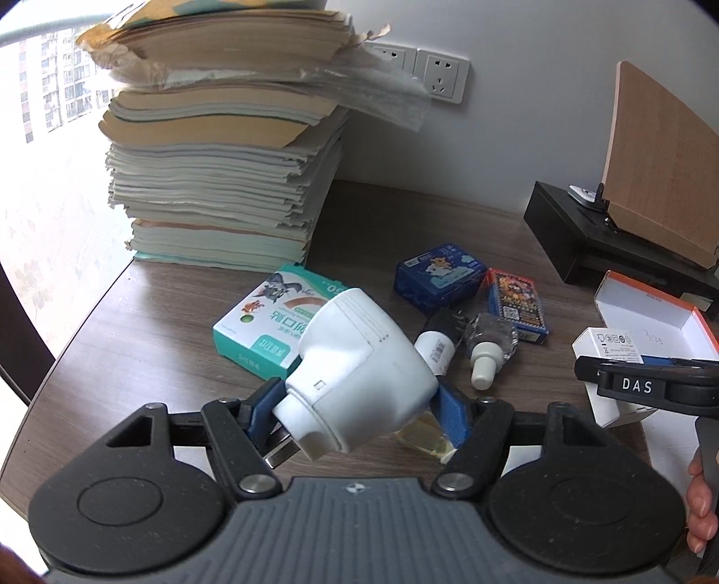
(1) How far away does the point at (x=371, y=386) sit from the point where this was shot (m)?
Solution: 0.120
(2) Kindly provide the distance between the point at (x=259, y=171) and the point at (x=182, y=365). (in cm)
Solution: 17.1
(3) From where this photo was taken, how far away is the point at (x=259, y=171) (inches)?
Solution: 10.1
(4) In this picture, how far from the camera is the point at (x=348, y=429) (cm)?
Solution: 11.6
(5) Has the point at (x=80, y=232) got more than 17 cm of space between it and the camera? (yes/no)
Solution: yes
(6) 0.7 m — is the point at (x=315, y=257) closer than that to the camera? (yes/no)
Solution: yes
